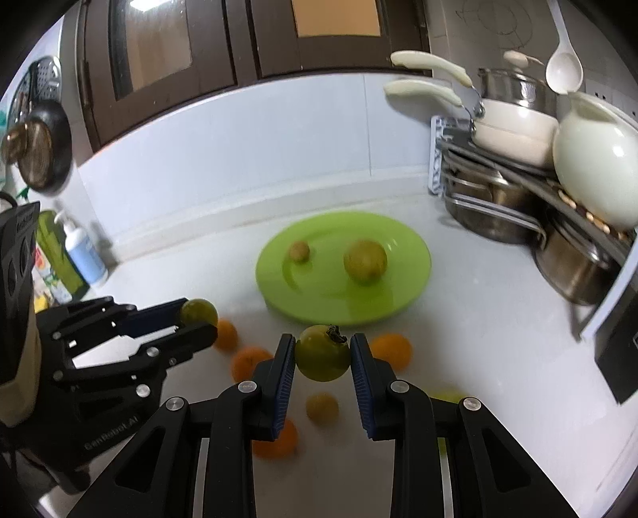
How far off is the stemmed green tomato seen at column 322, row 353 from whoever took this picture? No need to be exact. About 11 centimeters
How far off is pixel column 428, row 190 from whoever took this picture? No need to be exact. About 46 centimeters
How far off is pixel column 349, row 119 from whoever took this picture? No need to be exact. About 36 centimeters
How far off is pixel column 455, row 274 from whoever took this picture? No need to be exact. About 28 centimeters
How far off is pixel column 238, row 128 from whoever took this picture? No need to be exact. About 34 centimeters
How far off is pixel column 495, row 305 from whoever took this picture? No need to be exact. About 24 centimeters
